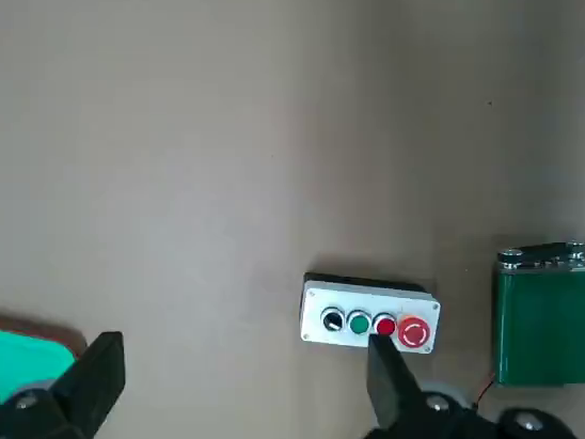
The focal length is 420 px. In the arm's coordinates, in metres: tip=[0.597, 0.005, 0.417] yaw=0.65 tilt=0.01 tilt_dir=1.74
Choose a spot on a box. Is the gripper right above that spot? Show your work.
Box: pixel (370, 317)
Where the gripper would land: (268, 207)
Gap right in the image ≈ 0.131 m
Gap up in the image ≈ -0.132 m
Image right, in the arm's axes = (cos(yaw), sin(yaw)) = (cos(0.65), sin(0.65)) = (0.796, 0.605)
Image up, in the arm's axes = (-sin(yaw), cos(yaw)) = (-0.605, 0.796)
Move = gap right × image right + gap up × image up = 0.131 × (0.796, 0.605) + (-0.132) × (-0.605, 0.796) = (0.184, -0.026) m
Goal = tip + move = (0.597, 0.005) + (0.184, -0.026) = (0.781, -0.021) m
Length of the move = √(0.184² + (-0.026)²) = 0.186 m
Lined up (within 0.02 m)? 0.186 ≥ 0.02, so no
